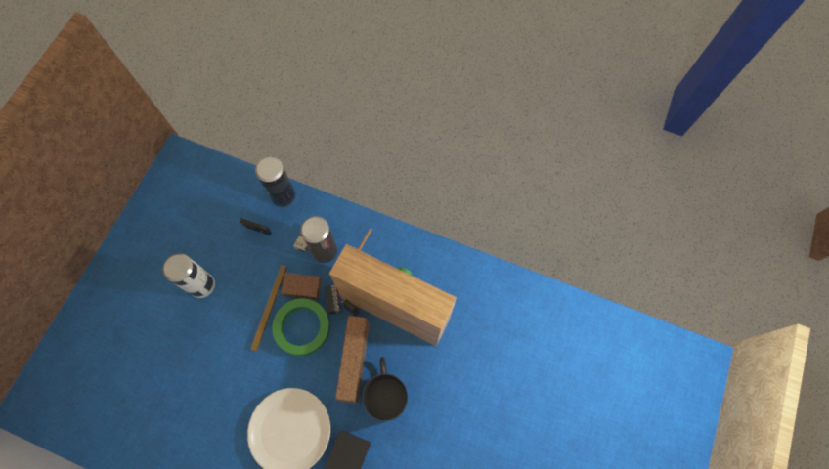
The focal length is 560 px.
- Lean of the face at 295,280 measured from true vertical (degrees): 90 deg
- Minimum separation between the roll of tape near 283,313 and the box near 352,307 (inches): 1.4 inches
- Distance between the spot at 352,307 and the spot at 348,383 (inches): 5.6 inches
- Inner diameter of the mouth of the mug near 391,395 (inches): 3.1 inches
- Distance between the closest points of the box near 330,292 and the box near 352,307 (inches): 0.3 inches
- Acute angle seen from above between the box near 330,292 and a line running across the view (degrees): 79 deg
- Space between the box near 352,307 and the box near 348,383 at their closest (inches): 0.5 inches
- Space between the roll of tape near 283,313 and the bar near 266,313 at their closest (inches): 0.7 inches
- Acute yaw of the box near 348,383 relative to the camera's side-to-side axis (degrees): 84 deg
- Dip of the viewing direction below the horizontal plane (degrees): 70 deg
